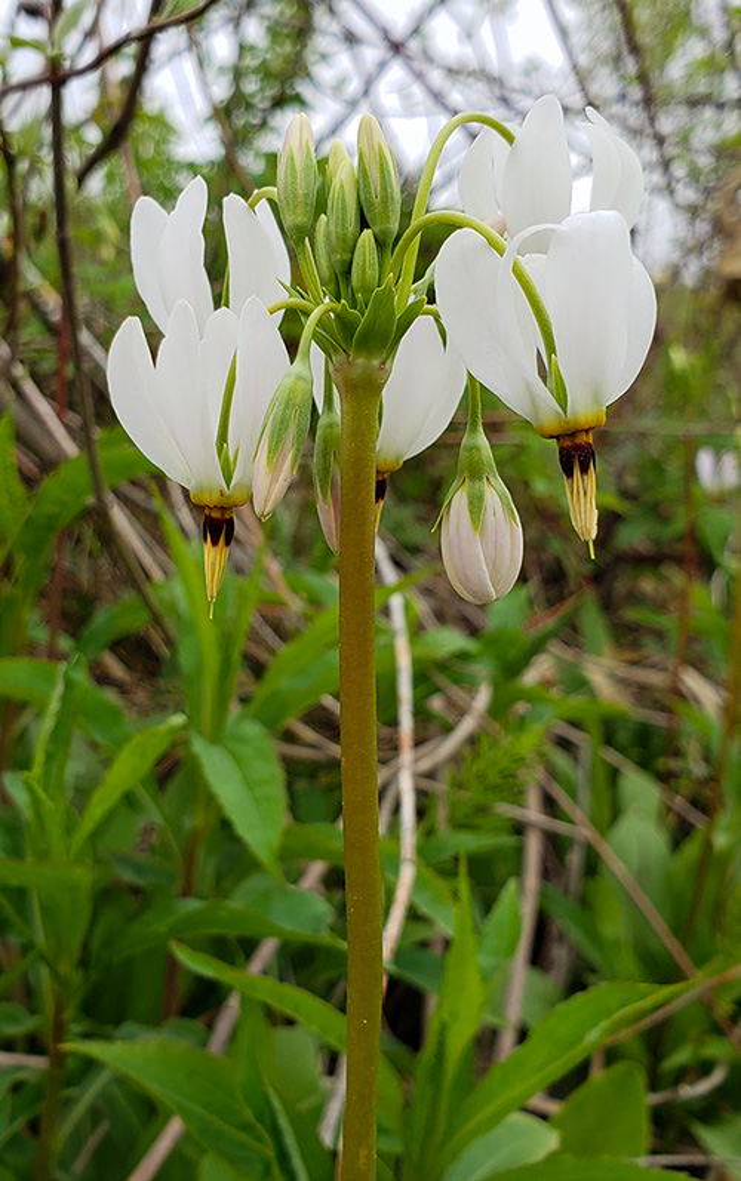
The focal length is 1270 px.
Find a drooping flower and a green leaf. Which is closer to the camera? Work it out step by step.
Drooping flower: pixel (581, 334), depth: about 10.1 cm
Green leaf: pixel (448, 1043), depth: about 14.7 cm
Depths: 10.1 < 14.7
Closer to the camera: drooping flower
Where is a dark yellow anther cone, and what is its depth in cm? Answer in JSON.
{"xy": [215, 549], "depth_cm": 11.0}
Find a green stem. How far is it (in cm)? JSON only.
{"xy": [359, 757], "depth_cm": 10.2}
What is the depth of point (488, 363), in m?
0.106
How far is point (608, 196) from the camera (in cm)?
11.2
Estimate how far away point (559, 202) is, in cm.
11.2
